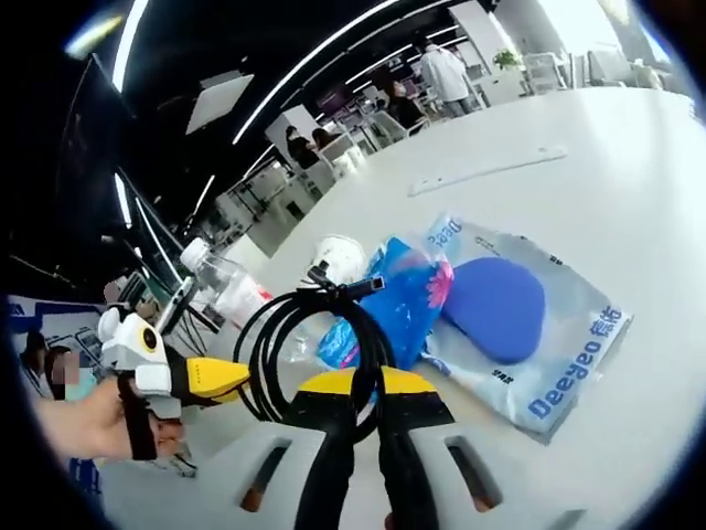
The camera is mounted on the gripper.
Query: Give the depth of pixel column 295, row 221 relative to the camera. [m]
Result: 4.470
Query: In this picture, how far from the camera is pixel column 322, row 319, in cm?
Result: 28.7
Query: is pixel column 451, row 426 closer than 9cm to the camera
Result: yes
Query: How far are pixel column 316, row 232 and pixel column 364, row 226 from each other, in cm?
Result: 19.6
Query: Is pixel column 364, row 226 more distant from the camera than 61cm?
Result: no
